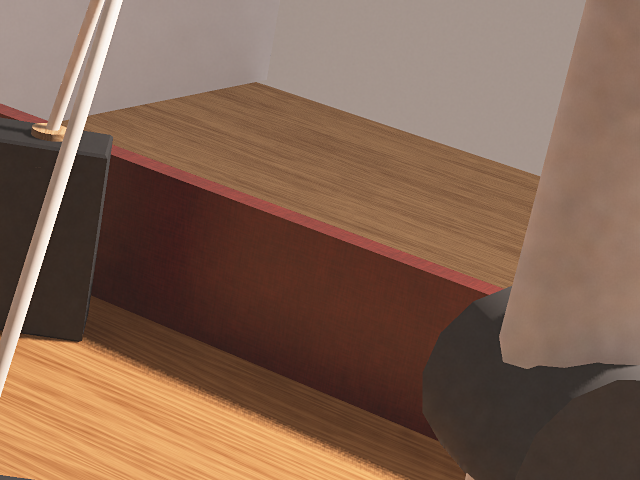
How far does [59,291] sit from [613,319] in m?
0.550

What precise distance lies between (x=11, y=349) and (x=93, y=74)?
0.163m

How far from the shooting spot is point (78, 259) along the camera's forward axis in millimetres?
1247

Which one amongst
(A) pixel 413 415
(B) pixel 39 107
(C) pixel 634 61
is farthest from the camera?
(B) pixel 39 107

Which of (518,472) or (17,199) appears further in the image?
(17,199)

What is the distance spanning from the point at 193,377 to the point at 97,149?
17.0 centimetres

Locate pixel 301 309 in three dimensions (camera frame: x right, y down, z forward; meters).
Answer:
(-0.013, 0.048, 1.256)

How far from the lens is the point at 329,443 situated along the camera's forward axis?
3.889 feet

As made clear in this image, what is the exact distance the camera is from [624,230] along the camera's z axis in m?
0.789

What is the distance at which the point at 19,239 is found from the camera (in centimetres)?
124.1

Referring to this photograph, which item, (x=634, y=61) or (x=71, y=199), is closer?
(x=634, y=61)

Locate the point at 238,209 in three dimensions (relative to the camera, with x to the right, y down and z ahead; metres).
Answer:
(-0.057, -0.021, 1.268)

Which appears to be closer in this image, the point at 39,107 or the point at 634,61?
the point at 634,61

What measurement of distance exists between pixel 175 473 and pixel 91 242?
0.208 m

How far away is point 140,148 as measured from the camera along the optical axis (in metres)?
4.838

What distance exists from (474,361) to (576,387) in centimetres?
6.9

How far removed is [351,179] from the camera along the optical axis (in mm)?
4906

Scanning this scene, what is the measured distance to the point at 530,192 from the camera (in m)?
5.085

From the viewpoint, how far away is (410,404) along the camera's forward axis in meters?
1.224

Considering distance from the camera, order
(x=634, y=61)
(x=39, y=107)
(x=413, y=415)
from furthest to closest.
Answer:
(x=39, y=107) → (x=413, y=415) → (x=634, y=61)

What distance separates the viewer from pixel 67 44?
4.866 m

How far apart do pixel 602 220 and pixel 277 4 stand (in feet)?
16.237

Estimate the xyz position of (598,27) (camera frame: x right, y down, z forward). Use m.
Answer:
(0.121, -0.092, 0.782)
